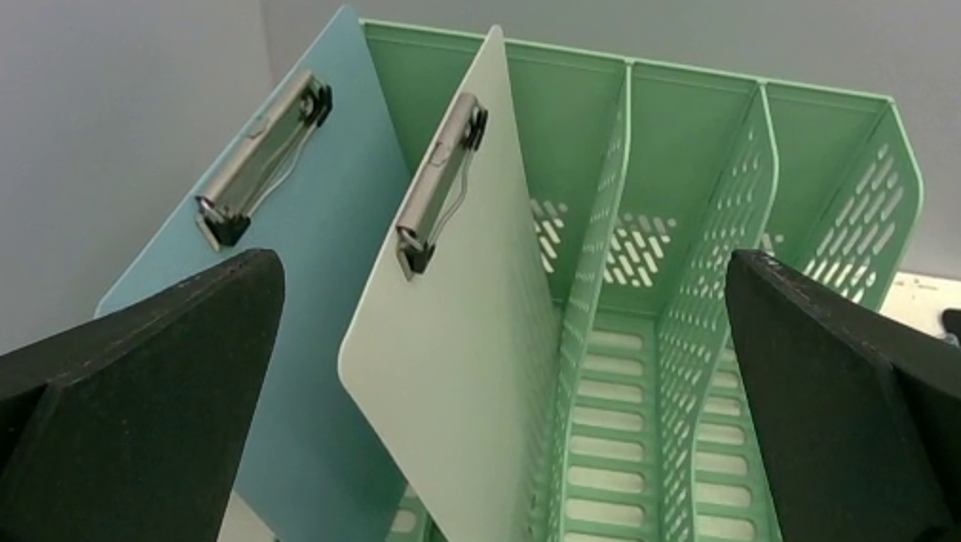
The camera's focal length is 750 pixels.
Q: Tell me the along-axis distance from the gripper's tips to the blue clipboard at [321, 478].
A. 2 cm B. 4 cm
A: B.
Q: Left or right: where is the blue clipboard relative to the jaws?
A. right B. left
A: B.
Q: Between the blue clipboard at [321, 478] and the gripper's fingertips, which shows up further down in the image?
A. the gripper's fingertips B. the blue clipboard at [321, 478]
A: B.
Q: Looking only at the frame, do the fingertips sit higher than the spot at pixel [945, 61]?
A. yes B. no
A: B.
